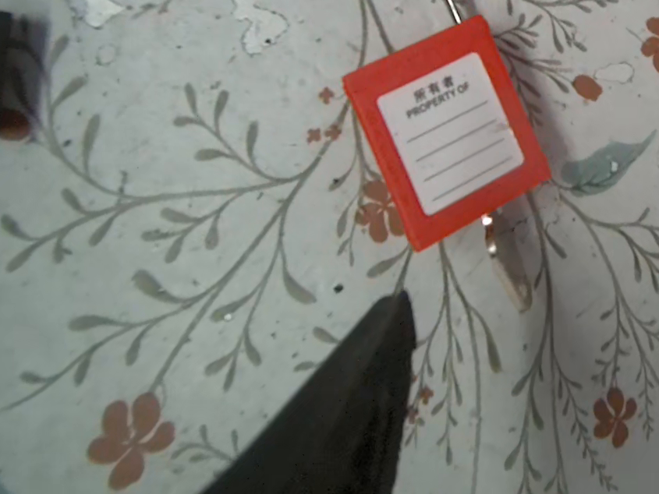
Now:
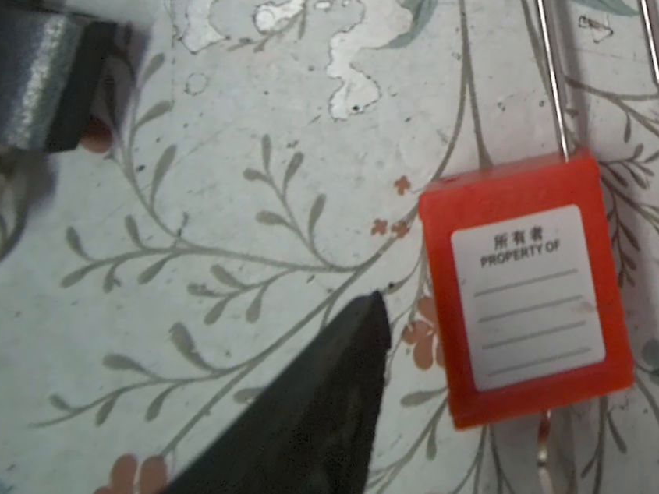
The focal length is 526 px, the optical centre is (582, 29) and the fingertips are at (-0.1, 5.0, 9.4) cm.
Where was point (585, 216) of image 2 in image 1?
[484, 58]
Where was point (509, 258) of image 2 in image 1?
[430, 106]
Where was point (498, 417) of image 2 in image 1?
[449, 232]
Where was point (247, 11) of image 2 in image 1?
out of view
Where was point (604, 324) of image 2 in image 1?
[518, 136]
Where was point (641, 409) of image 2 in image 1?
[570, 219]
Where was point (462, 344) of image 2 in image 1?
[406, 181]
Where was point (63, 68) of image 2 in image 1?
out of view
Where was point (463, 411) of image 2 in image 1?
[419, 235]
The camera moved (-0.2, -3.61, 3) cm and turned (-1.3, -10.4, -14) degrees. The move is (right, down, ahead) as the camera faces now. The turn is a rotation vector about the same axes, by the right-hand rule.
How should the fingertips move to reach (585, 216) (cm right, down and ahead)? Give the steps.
Same point in image 1: (484, 58)
Lens distortion: small
Without the rotation = (484, 58) rotated by (1.3, 10.4, 14) degrees = (577, 33)
Parallax in y = 33 - 216 = -183 px
Pixels from centre = 33 - 29 = 4 px
Depth = (focal length × move down - pixels from centre × move ahead) / parallax = (526 × (-3.61) - 4 × 3) / (-183) = (-1898.86 - 12) / (-183) = -1910.86 / (-183) = 10.4 cm
Right of the camera ≈ 0.1 cm
Down from the camera ≈ 3.5 cm
Offset = (right, down, depth) - fingertips = (0.1, 3.5, 10.4) - (-0.1, 5.0, 9.4) = (0.2, -1.5, 1.0) cm
Between the fingers? no
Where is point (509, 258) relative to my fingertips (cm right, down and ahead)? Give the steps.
Same point in image 1: (430, 106)
Lens distortion: small
Without the rotation = (430, 106) rotated by (1.3, 10.4, 14) degrees = (517, 65)
Parallax in y = 65 - 258 = -193 px
Pixels from centre = 65 - 29 = 36 px
Depth = (focal length × move down - pixels from centre × move ahead) / parallax = (526 × (-3.61) - 36 × 3) / (-193) = (-1898.86 - 108) / (-193) = -2006.86 / (-193) = 10.4 cm
Right of the camera ≈ -1.4 cm
Down from the camera ≈ 4.3 cm
Offset = (right, down, depth) - fingertips = (-1.4, 4.3, 10.4) - (-0.1, 5.0, 9.4) = (-1.3, -0.7, 1.0) cm
Between the fingers? maybe
